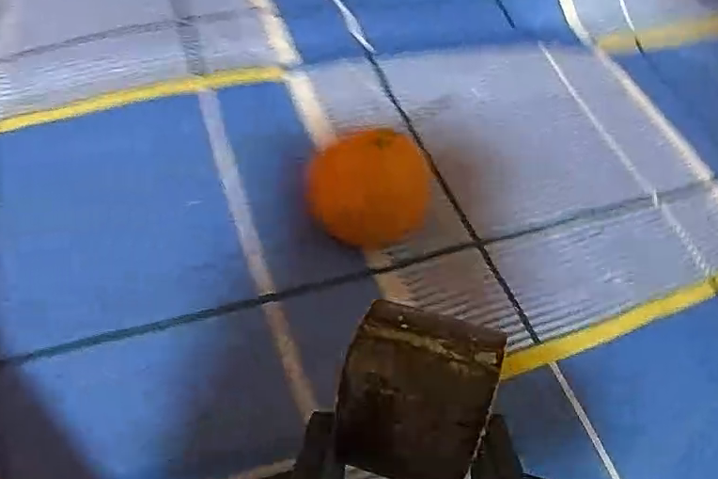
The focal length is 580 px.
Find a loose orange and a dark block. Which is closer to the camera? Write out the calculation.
Loose orange: pixel (369, 187), depth ≈ 17.8 cm
Dark block: pixel (416, 408), depth ≈ 10.8 cm
Comparison: 10.8 < 17.8
Closer: dark block
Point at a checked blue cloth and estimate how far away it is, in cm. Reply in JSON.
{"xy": [109, 225], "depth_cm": 18.2}
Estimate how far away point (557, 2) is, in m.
0.304
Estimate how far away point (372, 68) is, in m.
0.249
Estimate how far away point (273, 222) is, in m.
0.196
